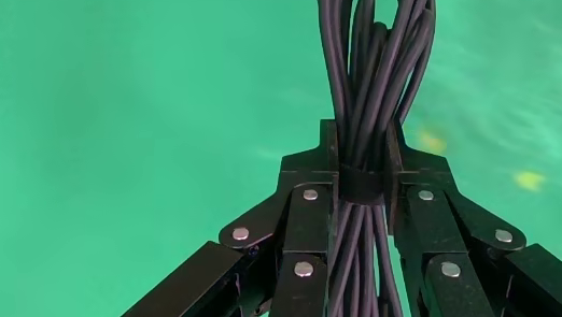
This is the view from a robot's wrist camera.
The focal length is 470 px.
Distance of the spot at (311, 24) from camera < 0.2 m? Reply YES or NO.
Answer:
NO
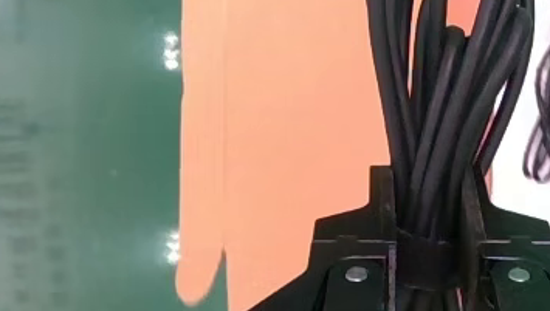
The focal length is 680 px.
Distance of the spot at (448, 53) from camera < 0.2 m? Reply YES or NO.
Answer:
YES
